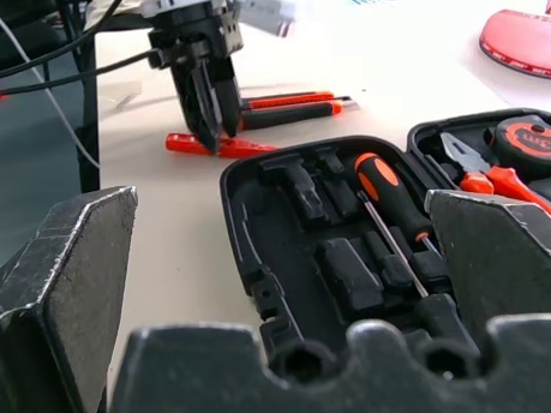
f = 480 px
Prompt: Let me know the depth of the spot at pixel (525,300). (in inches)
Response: Roughly 2.8 inches from the viewpoint.

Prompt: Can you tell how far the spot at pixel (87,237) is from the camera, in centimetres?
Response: Maybe 7.0 centimetres.

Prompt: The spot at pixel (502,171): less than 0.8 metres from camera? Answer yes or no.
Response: Yes.

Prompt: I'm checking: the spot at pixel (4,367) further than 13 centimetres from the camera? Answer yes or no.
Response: No.

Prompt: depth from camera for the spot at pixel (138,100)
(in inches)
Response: It's about 17.9 inches away.

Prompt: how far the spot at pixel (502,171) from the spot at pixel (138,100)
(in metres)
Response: Looks like 0.324 metres.

